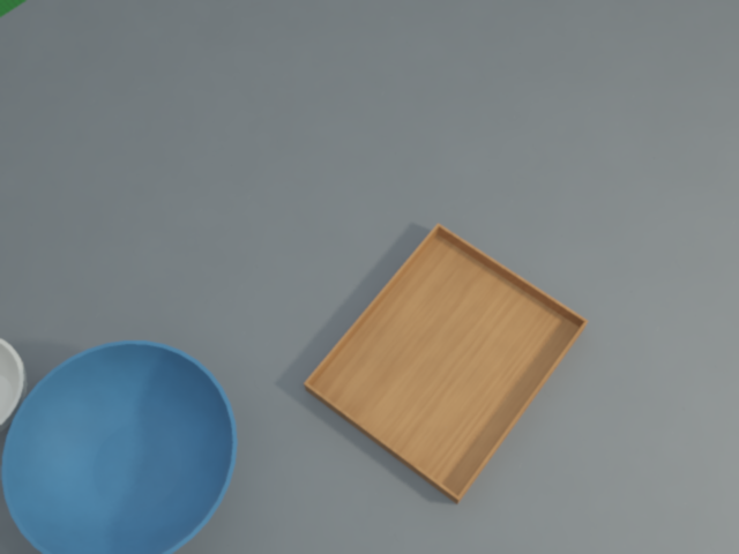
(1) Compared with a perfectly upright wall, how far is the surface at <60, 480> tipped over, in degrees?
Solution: 51
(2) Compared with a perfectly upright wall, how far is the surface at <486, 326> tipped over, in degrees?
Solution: 90
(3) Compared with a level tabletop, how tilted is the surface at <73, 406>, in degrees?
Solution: 49
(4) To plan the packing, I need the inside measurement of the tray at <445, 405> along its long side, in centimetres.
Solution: 16.9
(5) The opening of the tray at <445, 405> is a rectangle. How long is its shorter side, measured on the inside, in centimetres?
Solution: 13.9
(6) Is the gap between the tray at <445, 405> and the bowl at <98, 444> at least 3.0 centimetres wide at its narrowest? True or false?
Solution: True.
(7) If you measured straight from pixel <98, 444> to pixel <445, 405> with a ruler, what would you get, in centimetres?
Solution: 26.3
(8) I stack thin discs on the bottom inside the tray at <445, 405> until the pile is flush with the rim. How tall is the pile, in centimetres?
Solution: 1.5
